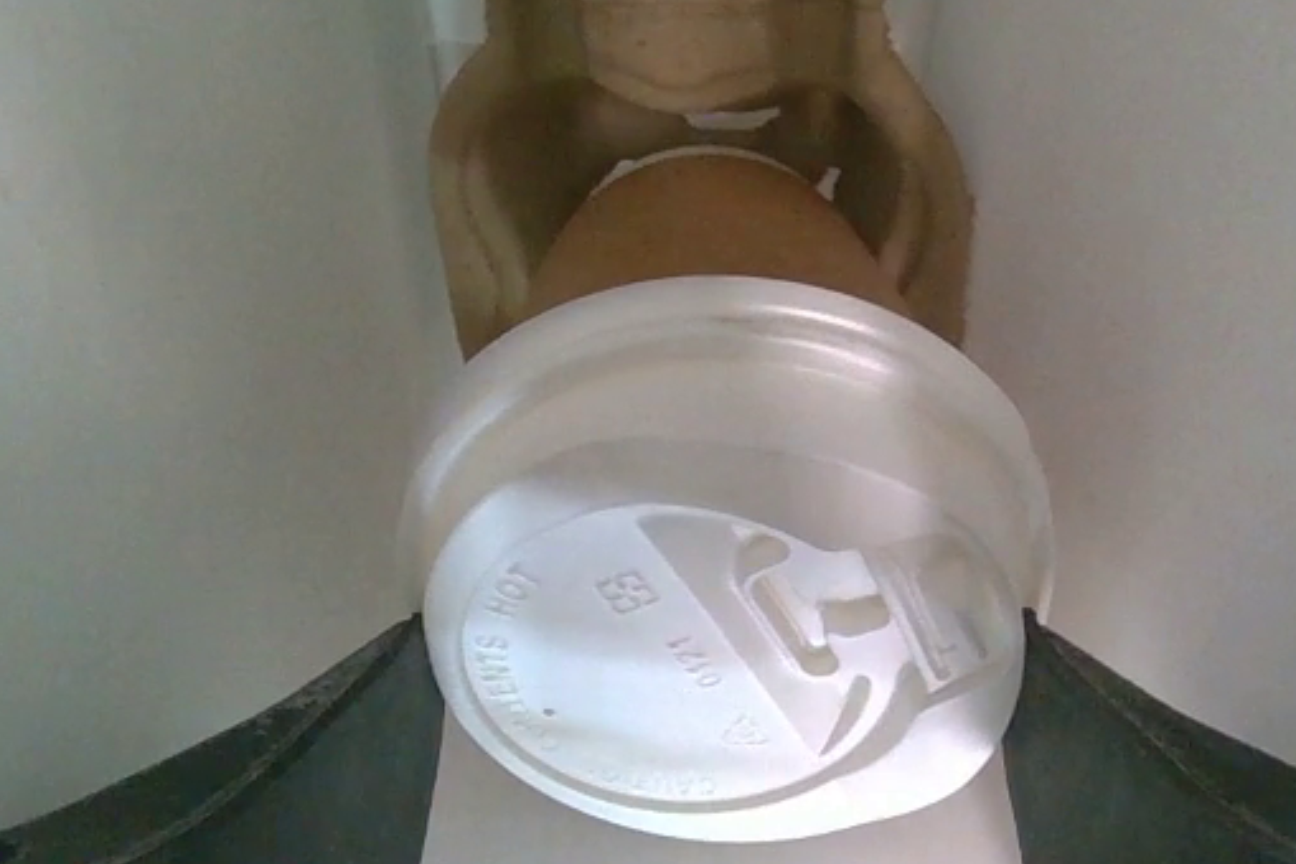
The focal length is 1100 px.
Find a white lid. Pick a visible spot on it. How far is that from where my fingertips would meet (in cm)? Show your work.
Where the fingertips would meet: pixel (721, 651), depth ~ 14.9 cm
White lid: pixel (728, 532), depth ~ 12.2 cm
Forward = object depth - fingertip depth = 12.2 - 14.9 = -2.7 cm
Right of the fingertips ~ 0.1 cm
Down from the fingertips ~ -1.6 cm
Total distance = sqrt(forward**2 + right**2 + down**2) = sqrt((-2.7)**2 + 0.1**2 + (-1.6)**2) = 3.1 cm
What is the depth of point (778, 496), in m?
0.12
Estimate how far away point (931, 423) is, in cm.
12.8
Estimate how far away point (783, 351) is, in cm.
12.6
